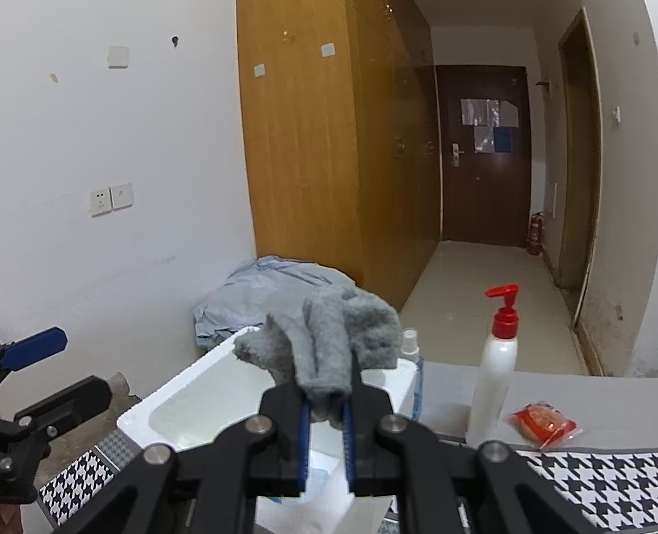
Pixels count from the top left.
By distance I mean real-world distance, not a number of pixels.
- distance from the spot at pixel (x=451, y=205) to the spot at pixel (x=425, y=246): 104cm
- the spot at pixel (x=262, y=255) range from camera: 173cm
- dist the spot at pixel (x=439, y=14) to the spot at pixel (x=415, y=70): 124cm
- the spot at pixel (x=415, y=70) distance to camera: 227cm
